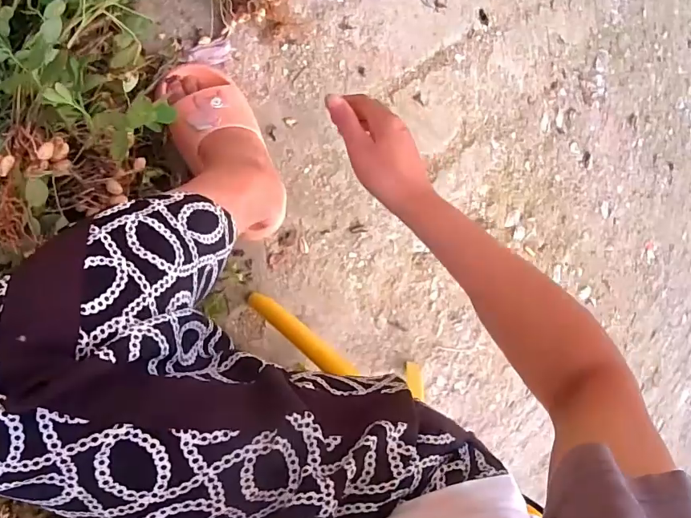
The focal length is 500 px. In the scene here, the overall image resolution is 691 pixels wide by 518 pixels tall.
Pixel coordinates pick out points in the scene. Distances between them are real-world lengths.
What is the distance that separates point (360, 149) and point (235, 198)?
0.14m

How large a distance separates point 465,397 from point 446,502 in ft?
2.23

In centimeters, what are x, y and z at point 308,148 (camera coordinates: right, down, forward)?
(-5.1, -16.7, 73.4)

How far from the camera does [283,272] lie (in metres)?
0.76

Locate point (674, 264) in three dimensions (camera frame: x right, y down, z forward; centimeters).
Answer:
(107.5, -2.0, 134.2)

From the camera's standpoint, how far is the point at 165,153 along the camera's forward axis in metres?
0.63

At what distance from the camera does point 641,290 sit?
4.177 feet

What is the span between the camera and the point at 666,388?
1.56 m

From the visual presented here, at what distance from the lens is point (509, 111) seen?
89.0 centimetres

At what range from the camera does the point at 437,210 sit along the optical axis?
1.332 ft

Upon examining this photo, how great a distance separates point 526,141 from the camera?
3.056 ft

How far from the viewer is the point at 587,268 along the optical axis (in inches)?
44.33

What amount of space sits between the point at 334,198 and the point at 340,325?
8.37 inches

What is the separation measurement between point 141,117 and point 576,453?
1.313 feet

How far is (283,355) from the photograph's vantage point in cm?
77.8

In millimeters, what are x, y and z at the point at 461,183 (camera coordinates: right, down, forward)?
(208, -137, 859)
